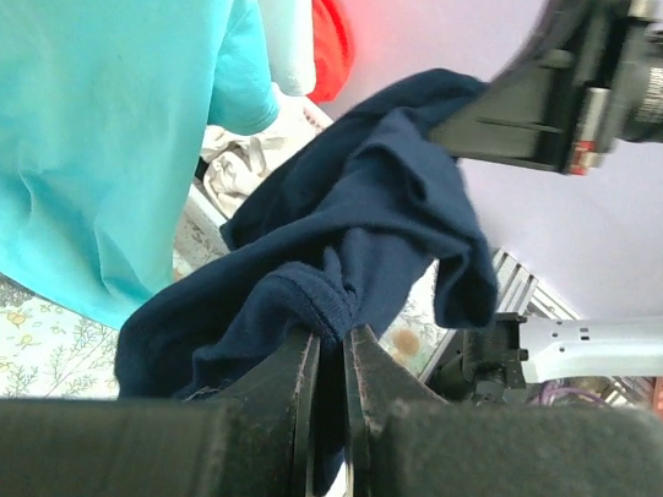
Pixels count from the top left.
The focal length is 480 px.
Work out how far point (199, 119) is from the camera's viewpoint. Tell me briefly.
Point (199, 119) is at a depth of 31.8 centimetres.
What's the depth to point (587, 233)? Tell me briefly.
Looking through the camera, point (587, 233) is about 75.9 centimetres away.
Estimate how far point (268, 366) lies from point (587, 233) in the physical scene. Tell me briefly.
The distance separating point (587, 233) and point (268, 366) is roughly 79.0 centimetres.
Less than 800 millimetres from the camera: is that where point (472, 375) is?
Yes.
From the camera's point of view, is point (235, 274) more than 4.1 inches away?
Yes.
